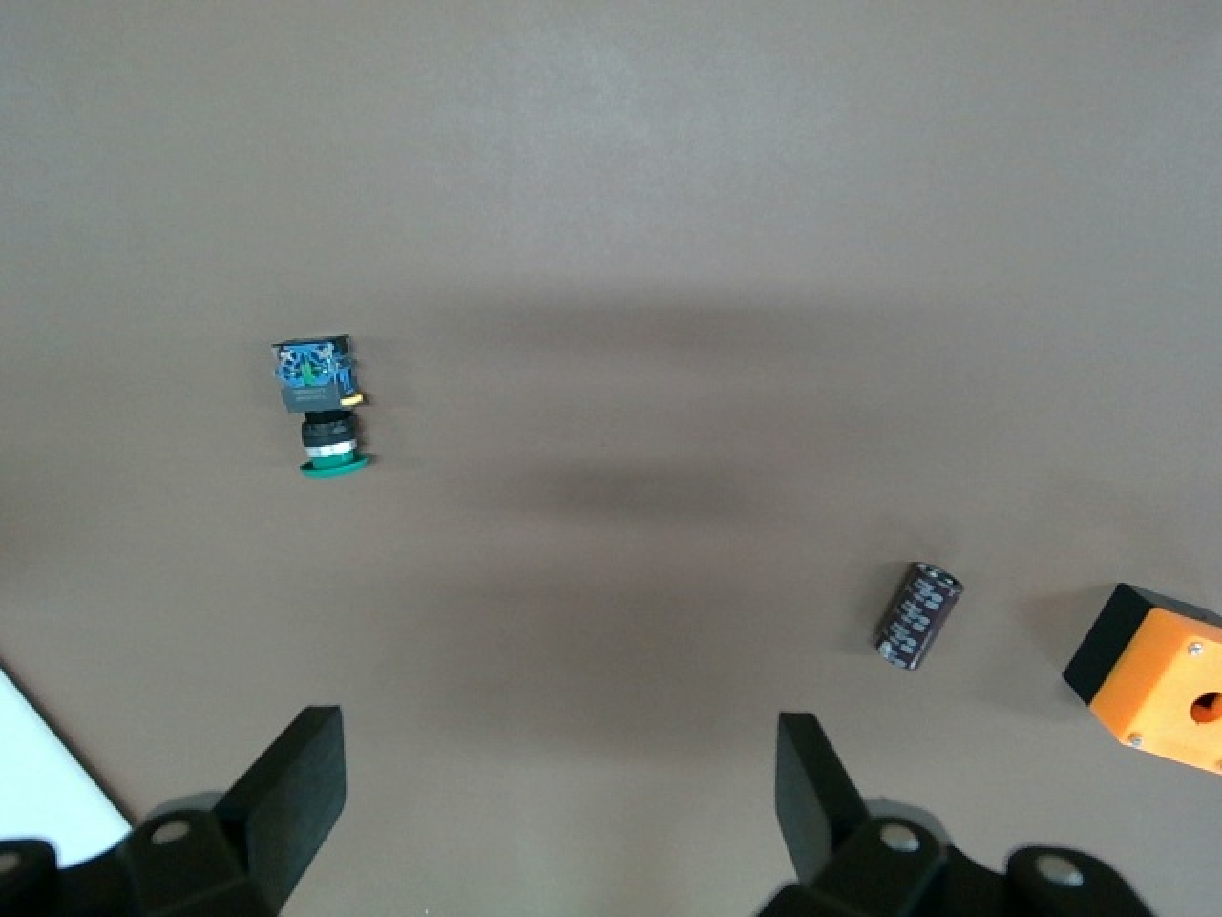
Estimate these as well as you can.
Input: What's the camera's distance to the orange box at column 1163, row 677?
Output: 41.4 cm.
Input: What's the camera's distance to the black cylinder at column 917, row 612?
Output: 45.0 cm.
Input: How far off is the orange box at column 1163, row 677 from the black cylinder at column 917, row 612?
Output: 13.4 cm.
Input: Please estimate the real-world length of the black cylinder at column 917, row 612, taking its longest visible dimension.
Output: 6.5 cm.
